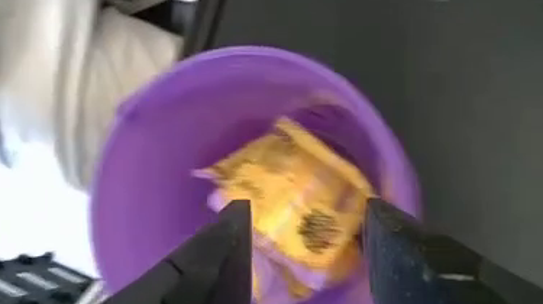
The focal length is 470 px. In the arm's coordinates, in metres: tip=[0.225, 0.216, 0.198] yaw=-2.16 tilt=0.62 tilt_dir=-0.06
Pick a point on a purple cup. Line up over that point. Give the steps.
Purple cup: pixel (128, 183)
Spot straight below the gripper: (385, 225)
Gap right in the picture ≈ -0.113 m
Gap up in the picture ≈ 0.020 m
Picture right, in the arm's axes = (cos(yaw), sin(yaw)) = (cos(-2.16), sin(-2.16)) = (-0.556, -0.831)
Picture up, in the arm's axes = (-sin(yaw), cos(yaw)) = (0.831, -0.556)
Move = gap right · picture right + gap up · picture up = -0.113 · (-0.556, -0.831) + 0.020 · (0.831, -0.556) = (0.079, 0.083) m
Goal = tip + move = (0.225, 0.216) + (0.079, 0.083) = (0.304, 0.299) m
Length of the move = √(0.079² + 0.083²) = 0.115 m
Already lined up (within 0.02 m)? 0.115 ≥ 0.02, so no
